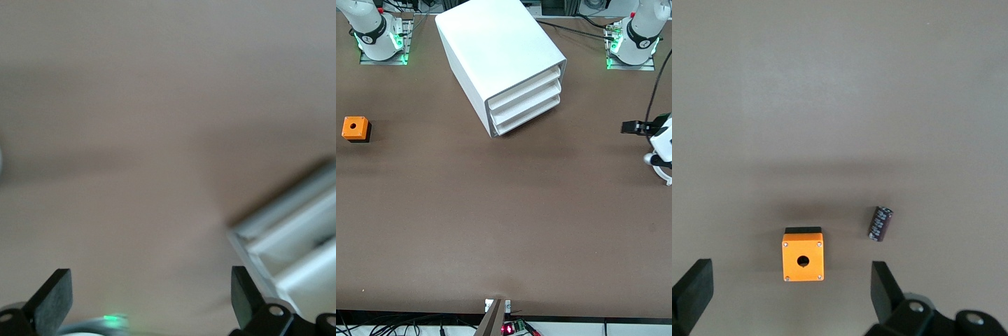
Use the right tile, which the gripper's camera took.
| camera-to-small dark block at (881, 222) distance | 50.5 centimetres. |
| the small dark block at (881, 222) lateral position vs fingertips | Right by 14.3 centimetres. |
